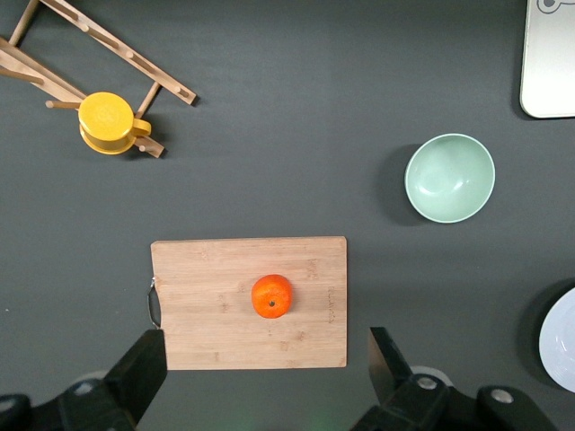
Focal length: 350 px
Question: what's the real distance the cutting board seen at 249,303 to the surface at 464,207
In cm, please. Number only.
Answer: 38.5

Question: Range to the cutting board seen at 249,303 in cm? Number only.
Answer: 60.2

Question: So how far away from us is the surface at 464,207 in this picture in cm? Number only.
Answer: 54.1

